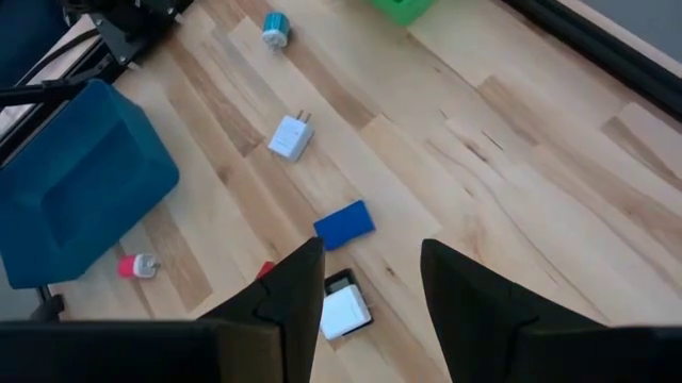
What is the fingertip distance to the white plug block at (x=346, y=315)?
a. 49.7 centimetres
b. 12.5 centimetres
c. 99.1 centimetres
d. 24.9 centimetres
d. 24.9 centimetres
Does the TCP fall short of the blue block at (x=346, y=223) after 10 centimetres along its heading?
a. No
b. Yes
b. Yes
how much left or right till im lined up with the blue block at (x=346, y=223)
left 0.5 centimetres
